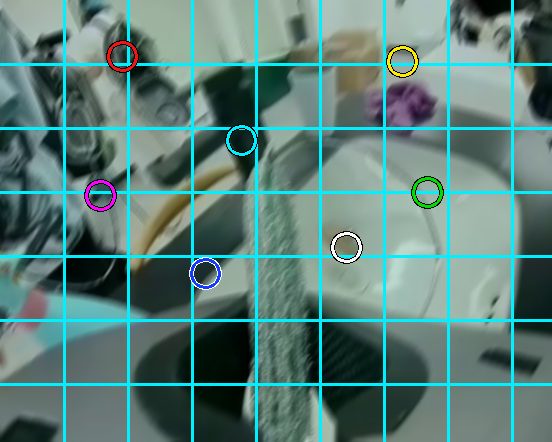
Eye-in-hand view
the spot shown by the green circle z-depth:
27.0 cm.
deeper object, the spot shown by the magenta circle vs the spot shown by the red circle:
The spot shown by the magenta circle.
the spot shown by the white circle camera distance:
25.9 cm.
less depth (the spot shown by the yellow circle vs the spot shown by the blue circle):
The spot shown by the blue circle.
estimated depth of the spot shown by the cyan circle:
25.7 cm.
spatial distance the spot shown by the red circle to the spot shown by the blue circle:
165.6 cm.
